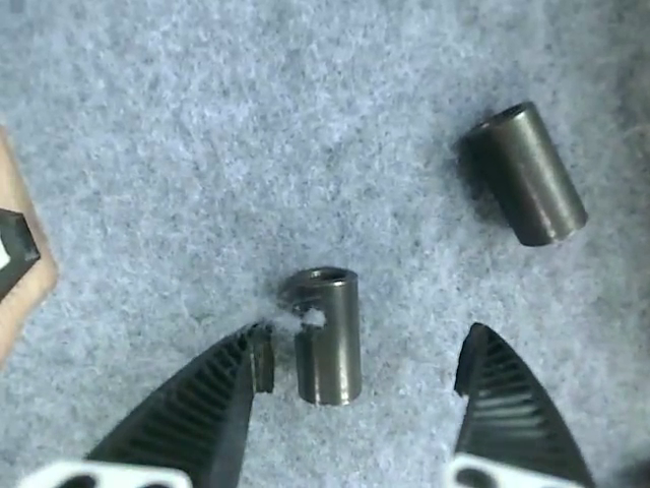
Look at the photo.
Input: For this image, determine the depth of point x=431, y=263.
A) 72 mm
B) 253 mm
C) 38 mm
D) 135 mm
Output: D
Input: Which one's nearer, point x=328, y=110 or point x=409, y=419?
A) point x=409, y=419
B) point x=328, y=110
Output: B
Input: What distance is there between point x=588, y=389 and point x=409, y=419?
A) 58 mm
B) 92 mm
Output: A
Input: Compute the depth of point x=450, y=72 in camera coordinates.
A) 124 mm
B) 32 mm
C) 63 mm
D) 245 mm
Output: A
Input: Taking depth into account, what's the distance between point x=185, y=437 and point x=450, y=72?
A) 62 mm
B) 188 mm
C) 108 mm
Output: C
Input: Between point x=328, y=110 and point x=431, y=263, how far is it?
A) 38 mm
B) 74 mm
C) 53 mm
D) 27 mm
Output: C
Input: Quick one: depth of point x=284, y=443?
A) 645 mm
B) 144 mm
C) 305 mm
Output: B
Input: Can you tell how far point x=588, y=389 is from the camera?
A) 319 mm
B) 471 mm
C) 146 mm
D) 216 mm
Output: C
